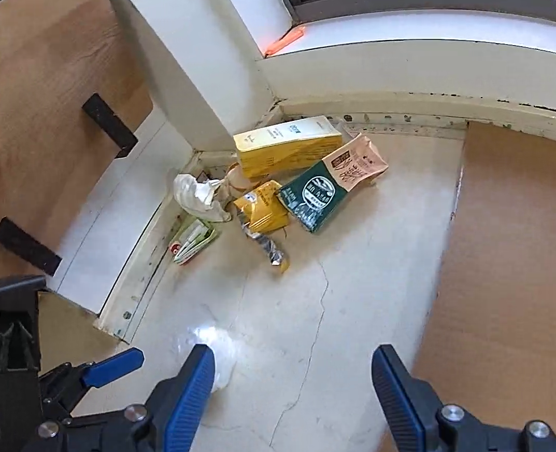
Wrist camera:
Is point (410, 210) out past 100 millimeters from the camera? Answer yes or no.
Answer:
Yes
Check the photo: how much farther is point (66, 332) than point (144, 26)? Tell me briefly.
Answer:
177 millimeters more distance.
Find the real distance, not the image one, between point (414, 406) and point (66, 332). Tell me briefly.
Answer:
563 millimeters
What is the true 3D distance from point (410, 210) to point (207, 297)? Tell me briefly.
Answer:
Approximately 232 millimeters.
Estimate how far from the lens point (207, 297) is. Tell me briefly.
Answer:
338 millimeters or so.
